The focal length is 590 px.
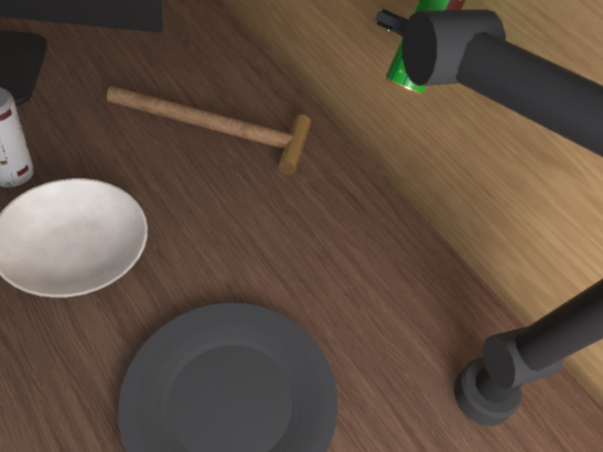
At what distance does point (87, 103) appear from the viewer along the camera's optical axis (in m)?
0.924

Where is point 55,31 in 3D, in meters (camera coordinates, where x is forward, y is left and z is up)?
(1.015, 0.413, 0.328)

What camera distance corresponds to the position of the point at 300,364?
702 millimetres

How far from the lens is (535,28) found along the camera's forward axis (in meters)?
0.669

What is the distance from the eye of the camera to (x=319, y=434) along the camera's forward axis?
0.652m

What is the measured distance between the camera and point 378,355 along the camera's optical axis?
2.410ft

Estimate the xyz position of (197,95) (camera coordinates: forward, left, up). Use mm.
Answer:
(972, 168, 213)

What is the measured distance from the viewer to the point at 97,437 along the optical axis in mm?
634

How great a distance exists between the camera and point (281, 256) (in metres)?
0.804

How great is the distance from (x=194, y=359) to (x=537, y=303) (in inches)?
19.14

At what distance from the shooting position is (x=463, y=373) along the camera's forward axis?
0.700 meters

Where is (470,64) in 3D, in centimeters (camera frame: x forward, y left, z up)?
(43.6, -12.7, 12.1)

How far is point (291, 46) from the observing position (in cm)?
110.9
